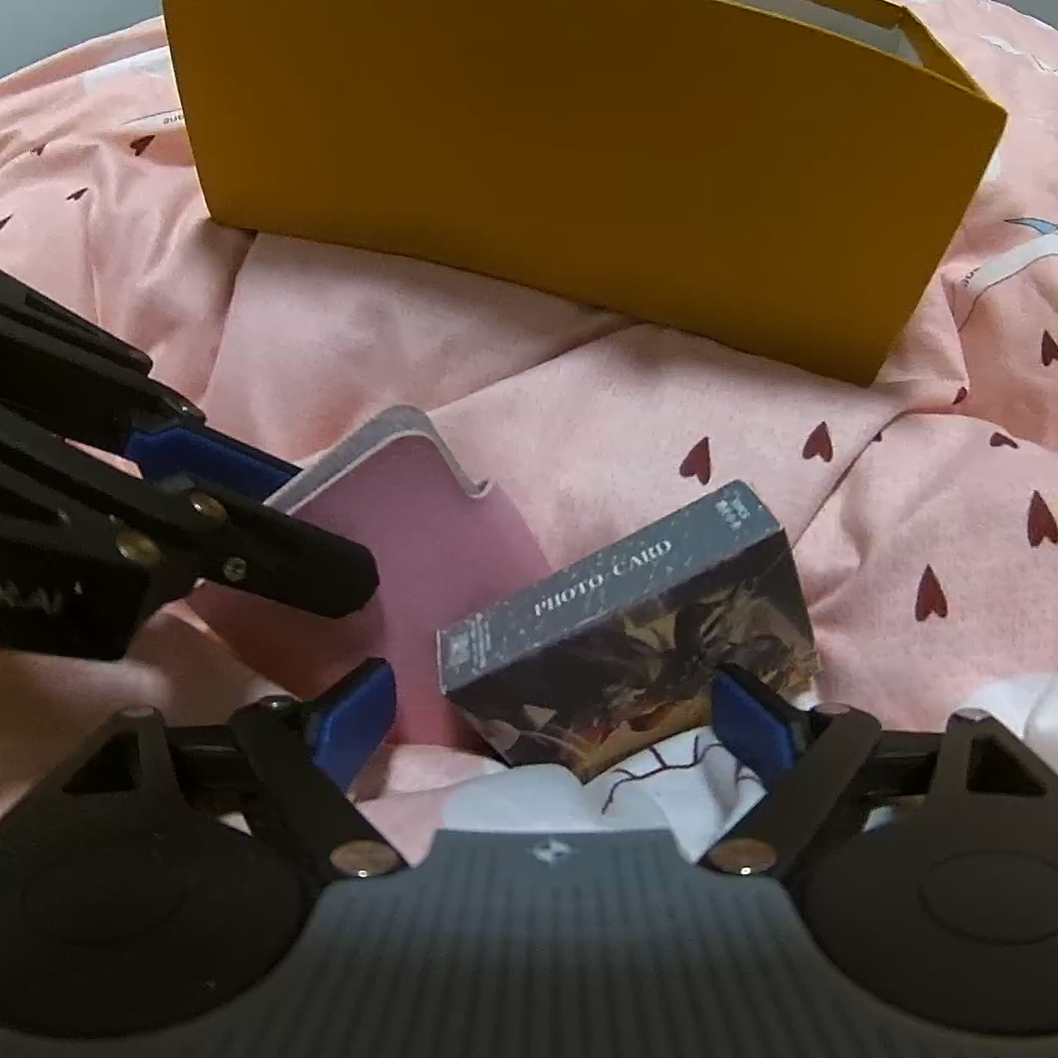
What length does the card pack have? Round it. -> I make the card pack about 8 cm.
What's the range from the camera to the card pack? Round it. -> The camera is 14 cm from the card pack.
